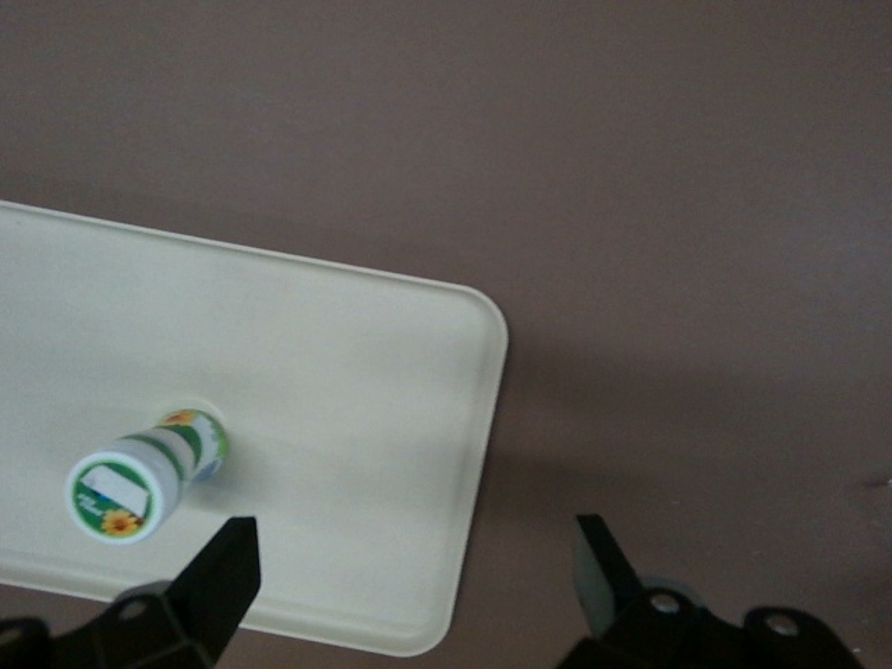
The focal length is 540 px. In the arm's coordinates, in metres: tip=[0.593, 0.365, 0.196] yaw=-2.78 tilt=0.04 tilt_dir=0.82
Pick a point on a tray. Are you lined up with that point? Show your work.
Tray: at (349, 379)
Spot straight below the gripper: (450, 370)
Offset right in the image ≈ -0.068 m
Offset up in the image ≈ -0.005 m
Image right, in the arm's axes = (cos(yaw), sin(yaw)) = (cos(-2.78), sin(-2.78)) = (-0.935, -0.354)
Image up, in the arm's axes = (-sin(yaw), cos(yaw)) = (0.354, -0.935)
Move = offset right × image right + offset up × image up = -0.068 × (-0.935, -0.354) + (-0.005) × (0.354, -0.935) = (0.062, 0.029) m
Target = tip + move = (0.593, 0.365) + (0.062, 0.029) = (0.655, 0.394) m
Length of the move = √(0.062² + 0.029²) = 0.068 m
Lined up (within 0.02 m)? 0.068 ≥ 0.02, so no
